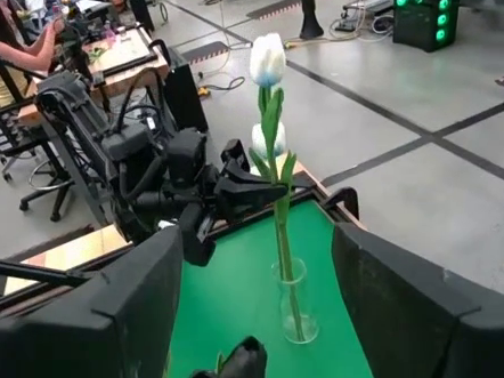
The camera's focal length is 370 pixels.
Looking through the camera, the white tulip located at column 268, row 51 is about 346 mm away.
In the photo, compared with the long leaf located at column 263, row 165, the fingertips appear lower.
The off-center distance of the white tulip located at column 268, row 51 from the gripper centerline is 39 mm to the right.
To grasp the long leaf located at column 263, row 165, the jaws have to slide right.
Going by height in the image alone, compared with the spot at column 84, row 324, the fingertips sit higher.
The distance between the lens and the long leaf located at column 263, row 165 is 476 mm.
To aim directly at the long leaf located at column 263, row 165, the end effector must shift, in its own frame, down.
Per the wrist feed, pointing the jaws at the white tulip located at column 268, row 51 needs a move up.
